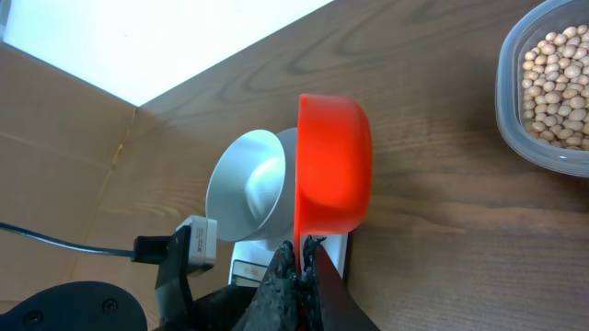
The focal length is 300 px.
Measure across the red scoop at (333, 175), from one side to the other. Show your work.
Actual span ≈ 4.7 cm
Opposite edges: (331, 234), (336, 96)
Span in pixels = √((336 - 331)² + (234 - 96)²) = 138 px
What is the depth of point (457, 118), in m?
0.267
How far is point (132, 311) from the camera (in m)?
0.139
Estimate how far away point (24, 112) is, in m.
0.775
